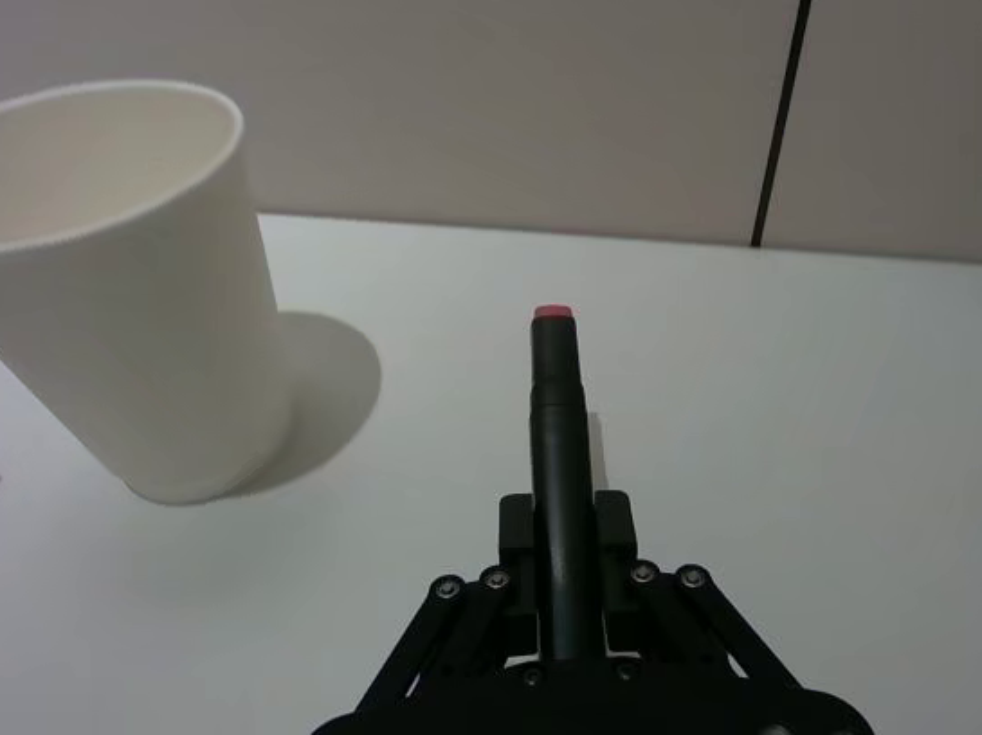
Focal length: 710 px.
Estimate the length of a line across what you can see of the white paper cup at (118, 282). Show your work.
Real span ≈ 13.8 cm
Edges: (82, 86), (159, 500)
Span in the image = √((159 - 82)² + (500 - 86)²) = 421 px
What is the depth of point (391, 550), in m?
0.23
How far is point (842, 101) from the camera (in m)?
0.29
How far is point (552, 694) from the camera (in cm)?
11.2
